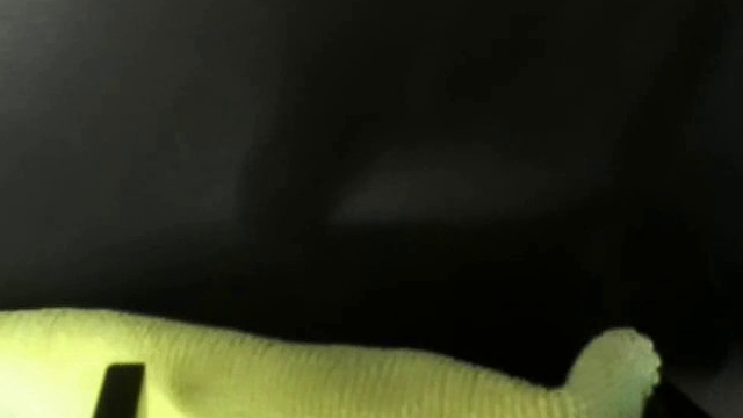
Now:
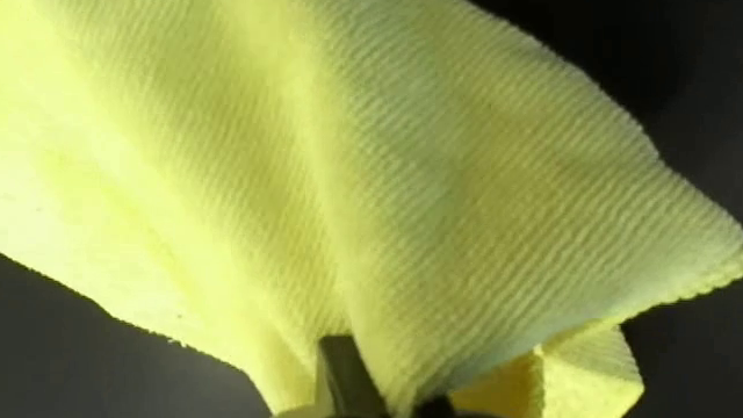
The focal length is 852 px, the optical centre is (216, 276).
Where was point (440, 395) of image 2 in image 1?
on the gripper
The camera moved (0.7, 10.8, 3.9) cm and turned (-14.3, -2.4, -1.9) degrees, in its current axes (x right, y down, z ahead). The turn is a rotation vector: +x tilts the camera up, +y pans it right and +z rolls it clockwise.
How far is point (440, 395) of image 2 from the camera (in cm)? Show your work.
Same point in image 1: it moves with the camera, so can't triangulate
Depth ≈ 14.2 cm
